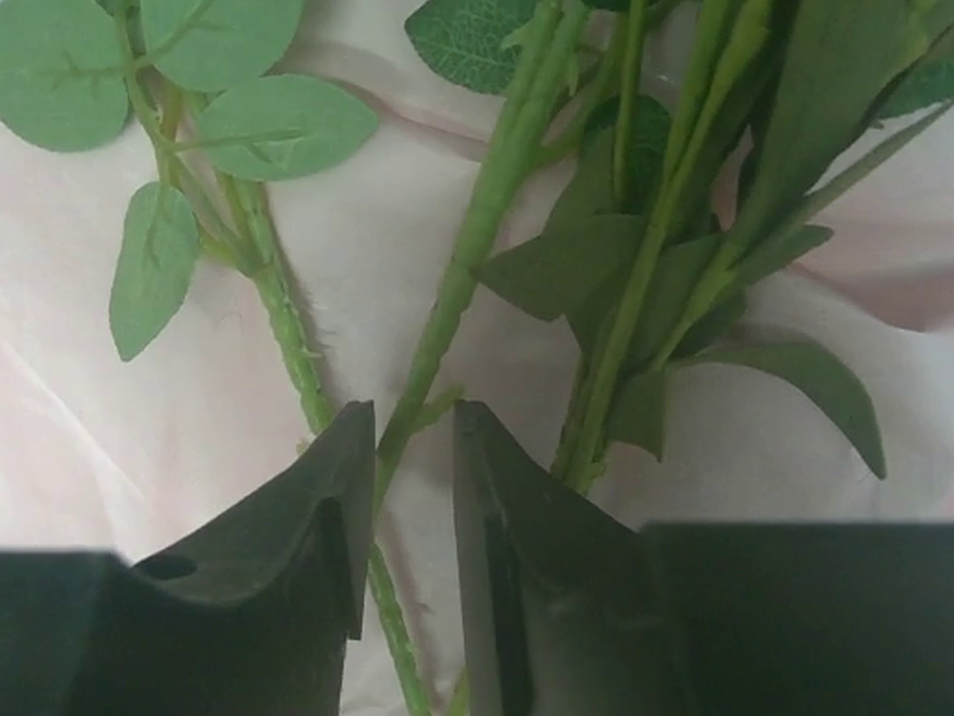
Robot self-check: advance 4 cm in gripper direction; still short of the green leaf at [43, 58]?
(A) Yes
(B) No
A
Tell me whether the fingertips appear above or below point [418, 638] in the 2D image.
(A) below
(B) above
B
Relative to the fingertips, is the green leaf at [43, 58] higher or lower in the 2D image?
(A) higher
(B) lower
A
